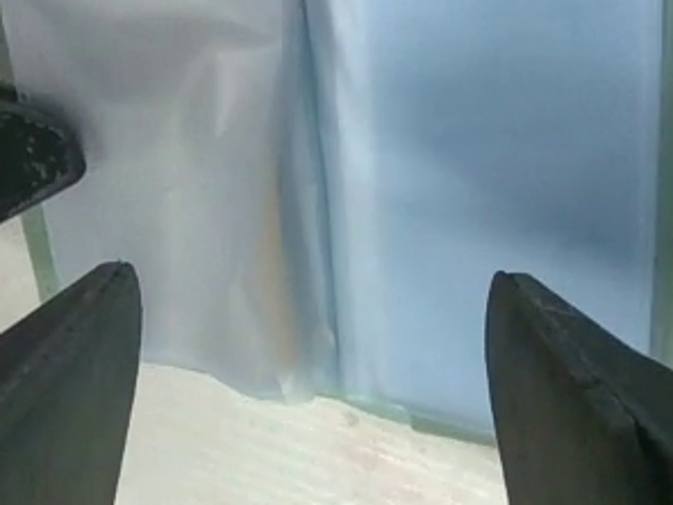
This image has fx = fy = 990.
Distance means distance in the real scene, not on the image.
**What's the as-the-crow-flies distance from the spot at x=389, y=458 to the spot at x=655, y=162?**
Around 9.5 centimeters

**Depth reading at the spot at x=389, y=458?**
Around 22.4 centimeters

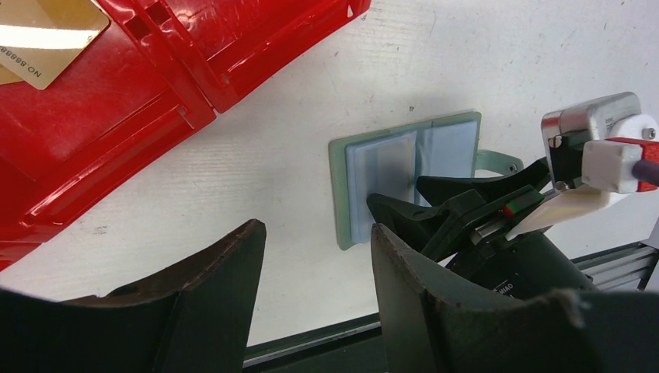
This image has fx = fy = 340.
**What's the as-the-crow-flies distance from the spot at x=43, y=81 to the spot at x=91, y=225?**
Around 9.4 centimeters

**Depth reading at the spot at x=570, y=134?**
Around 14.6 centimeters

